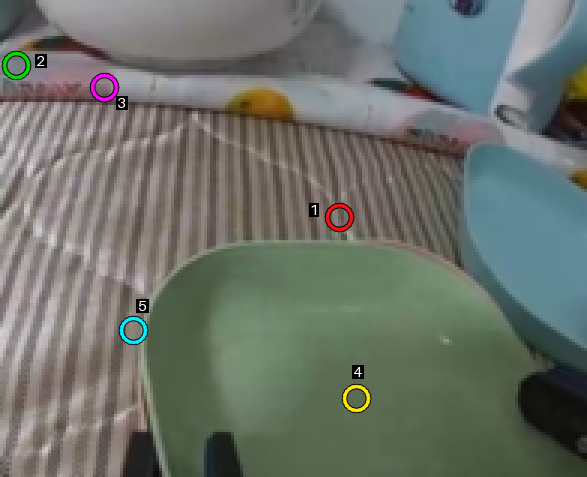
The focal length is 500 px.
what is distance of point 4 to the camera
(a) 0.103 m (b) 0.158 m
b
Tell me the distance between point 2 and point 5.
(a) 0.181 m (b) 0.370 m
a
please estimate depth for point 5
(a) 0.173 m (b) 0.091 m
a
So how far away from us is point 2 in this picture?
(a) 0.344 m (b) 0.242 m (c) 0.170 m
b
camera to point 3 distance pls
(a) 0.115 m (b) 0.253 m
b
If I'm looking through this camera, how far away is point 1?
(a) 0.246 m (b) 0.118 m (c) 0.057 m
a
